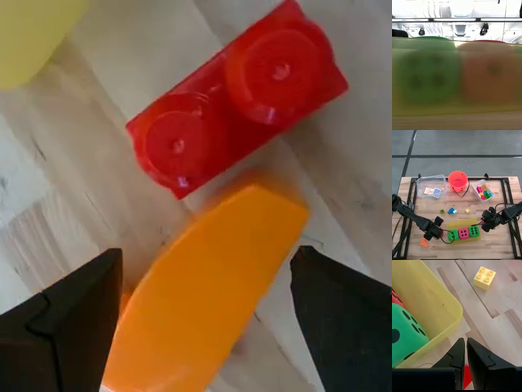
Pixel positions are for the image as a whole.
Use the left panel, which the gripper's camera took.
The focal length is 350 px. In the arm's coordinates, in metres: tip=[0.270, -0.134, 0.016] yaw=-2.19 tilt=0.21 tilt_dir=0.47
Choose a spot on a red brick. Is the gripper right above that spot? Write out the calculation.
Red brick: pixel (240, 93)
Spot straight below the gripper: (204, 260)
Error right in the picture ≈ 0.009 m
Error up in the picture ≈ 0.049 m
Picture right, in the arm's axes = (cos(yaw), sin(yaw)) = (cos(-2.19), sin(-2.19)) = (-0.580, -0.814)
Picture up, in the arm's axes = (-sin(yaw), cos(yaw)) = (0.814, -0.580)
Move = error right × picture right + error up × picture up = 0.009 × (-0.580, -0.814) + 0.049 × (0.814, -0.580) = (0.035, -0.036) m
Goal = tip + move = (0.270, -0.134) + (0.035, -0.036) = (0.305, -0.170) m
Length of the move = √(0.035² + (-0.036)²) = 0.050 m
Lined up (within 0.02 m)? 0.050 ≥ 0.02, so no
